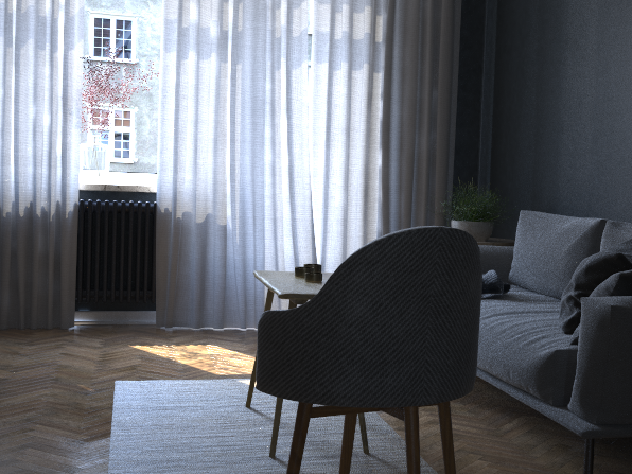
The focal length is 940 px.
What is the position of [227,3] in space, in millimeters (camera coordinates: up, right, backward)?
(1368, -516, -5549)

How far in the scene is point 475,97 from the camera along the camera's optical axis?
6.10 m

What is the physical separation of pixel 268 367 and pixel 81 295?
3367 millimetres

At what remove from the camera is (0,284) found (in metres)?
5.43

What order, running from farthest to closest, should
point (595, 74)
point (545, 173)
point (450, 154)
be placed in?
point (450, 154) → point (545, 173) → point (595, 74)

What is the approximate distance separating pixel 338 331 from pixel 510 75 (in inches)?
147

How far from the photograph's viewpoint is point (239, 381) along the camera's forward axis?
166 inches

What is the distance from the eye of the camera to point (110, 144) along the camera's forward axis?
5903mm

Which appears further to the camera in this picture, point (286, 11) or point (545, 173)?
point (286, 11)

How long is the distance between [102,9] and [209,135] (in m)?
1.06

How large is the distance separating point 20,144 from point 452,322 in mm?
3684

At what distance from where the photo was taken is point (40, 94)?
5386 mm

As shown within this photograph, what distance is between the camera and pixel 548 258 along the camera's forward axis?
4163 mm

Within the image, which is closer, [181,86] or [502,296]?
[502,296]

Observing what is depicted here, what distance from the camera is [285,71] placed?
568 centimetres

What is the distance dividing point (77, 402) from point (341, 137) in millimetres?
2590

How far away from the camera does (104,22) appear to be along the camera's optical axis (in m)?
5.84

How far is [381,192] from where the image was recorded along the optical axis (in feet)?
19.2

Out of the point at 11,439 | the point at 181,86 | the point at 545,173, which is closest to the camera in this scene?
the point at 11,439

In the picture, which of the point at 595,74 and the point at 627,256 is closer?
the point at 627,256

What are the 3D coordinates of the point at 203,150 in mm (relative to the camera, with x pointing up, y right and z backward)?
(511, -659, -5583)

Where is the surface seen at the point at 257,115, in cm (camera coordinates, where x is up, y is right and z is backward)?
(72, -35, -561)

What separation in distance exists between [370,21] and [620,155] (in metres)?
2.04
